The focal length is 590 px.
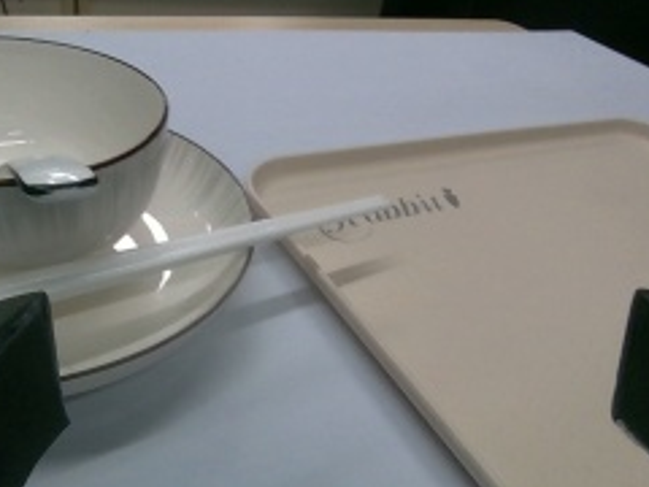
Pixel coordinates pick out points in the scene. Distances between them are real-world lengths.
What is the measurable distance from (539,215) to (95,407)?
0.894ft

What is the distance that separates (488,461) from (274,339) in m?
0.090

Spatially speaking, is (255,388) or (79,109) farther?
(79,109)

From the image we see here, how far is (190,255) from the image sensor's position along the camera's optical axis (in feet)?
0.691

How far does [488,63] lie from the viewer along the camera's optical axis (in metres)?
0.584

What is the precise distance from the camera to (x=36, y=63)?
0.241m

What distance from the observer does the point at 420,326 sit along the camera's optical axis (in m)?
0.255

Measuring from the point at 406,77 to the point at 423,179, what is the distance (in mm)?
177

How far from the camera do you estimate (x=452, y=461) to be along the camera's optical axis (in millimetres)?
206

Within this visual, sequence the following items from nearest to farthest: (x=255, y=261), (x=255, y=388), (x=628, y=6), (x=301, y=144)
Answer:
(x=255, y=388)
(x=255, y=261)
(x=301, y=144)
(x=628, y=6)

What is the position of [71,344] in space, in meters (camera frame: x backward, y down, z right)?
(-0.200, 0.036, -0.090)

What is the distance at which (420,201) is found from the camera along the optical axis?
1.117 ft

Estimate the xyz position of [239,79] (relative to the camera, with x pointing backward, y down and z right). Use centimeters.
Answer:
(-43.0, -11.9, -6.3)

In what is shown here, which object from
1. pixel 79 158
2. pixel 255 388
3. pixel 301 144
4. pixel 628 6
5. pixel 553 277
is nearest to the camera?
pixel 255 388

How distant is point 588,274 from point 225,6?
1.659 m

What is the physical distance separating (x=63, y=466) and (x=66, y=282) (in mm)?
57

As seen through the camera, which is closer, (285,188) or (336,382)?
(336,382)

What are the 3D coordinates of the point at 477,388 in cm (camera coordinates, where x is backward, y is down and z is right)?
(-23.3, 5.7, 5.9)

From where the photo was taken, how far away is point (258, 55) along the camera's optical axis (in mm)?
478

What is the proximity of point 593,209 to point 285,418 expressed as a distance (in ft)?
0.864

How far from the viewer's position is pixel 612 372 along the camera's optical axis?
259mm

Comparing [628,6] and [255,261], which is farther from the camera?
[628,6]

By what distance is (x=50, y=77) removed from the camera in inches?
9.53
